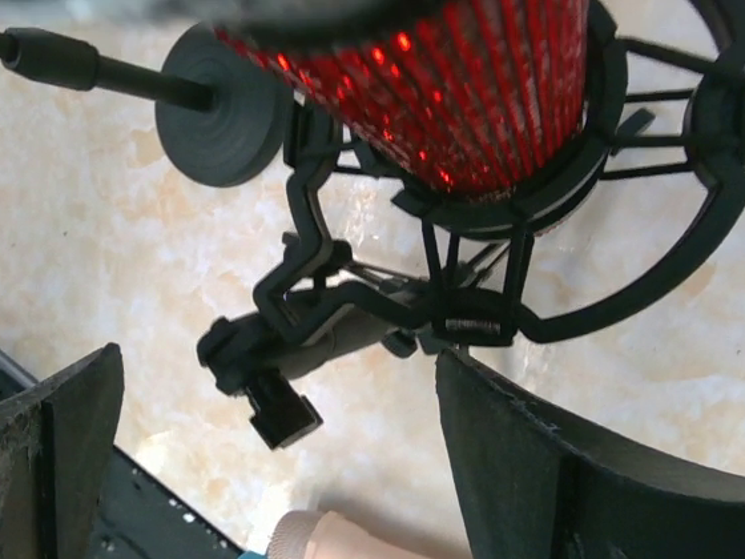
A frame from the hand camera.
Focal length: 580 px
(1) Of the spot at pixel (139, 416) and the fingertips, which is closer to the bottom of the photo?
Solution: The spot at pixel (139, 416) is nearer the bottom of the photo than the fingertips.
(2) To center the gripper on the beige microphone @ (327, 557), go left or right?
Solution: right
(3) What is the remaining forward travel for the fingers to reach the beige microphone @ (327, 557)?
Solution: That'd be 6 mm.
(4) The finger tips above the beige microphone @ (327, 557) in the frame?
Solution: Yes.
